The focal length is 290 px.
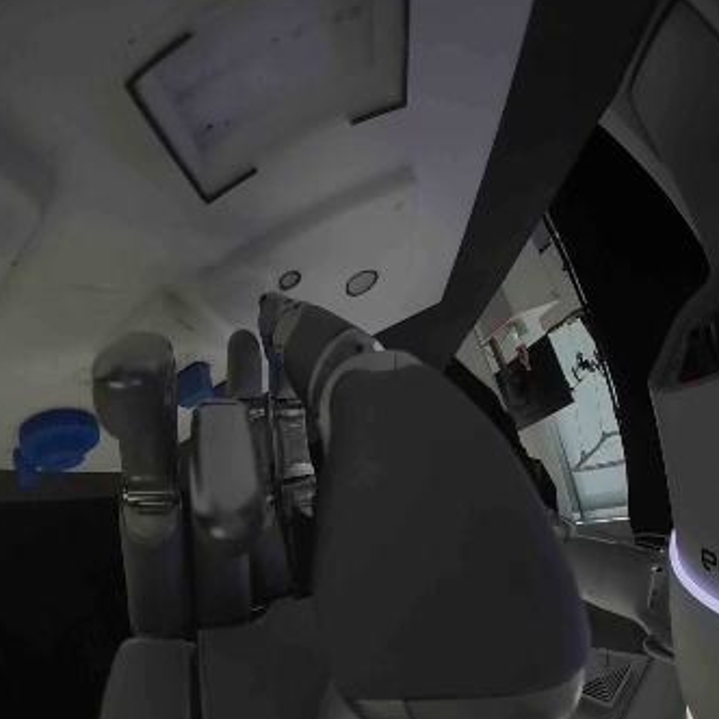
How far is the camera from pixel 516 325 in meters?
1.510

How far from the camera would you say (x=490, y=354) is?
163.0 centimetres

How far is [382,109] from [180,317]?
0.121 m

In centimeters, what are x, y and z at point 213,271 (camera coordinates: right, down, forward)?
(-6.7, -3.4, 12.4)

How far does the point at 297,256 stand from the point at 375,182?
0.047m

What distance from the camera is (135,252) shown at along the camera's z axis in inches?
3.64

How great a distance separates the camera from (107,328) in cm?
10.9

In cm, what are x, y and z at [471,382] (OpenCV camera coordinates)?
(57.6, 8.3, 144.5)

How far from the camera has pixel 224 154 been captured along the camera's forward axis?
0.070m

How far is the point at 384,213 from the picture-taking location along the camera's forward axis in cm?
14.3

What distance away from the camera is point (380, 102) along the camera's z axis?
7.7cm

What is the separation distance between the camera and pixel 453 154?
0.128 metres

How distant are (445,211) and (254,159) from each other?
12.1 centimetres

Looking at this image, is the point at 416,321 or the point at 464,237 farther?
the point at 416,321

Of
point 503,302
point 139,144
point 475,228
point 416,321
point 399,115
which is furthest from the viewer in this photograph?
point 503,302

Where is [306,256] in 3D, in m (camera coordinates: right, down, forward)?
(-0.026, -0.042, 0.145)

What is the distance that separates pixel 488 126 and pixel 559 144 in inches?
2.95

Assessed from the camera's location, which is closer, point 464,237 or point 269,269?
point 269,269

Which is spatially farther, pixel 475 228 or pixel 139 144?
pixel 475 228

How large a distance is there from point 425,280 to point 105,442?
28.7 centimetres

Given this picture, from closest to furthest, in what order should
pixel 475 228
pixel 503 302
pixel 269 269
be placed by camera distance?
pixel 269 269, pixel 475 228, pixel 503 302

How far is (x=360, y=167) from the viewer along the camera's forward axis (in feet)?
0.374

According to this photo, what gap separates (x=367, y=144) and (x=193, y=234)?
2.91 inches
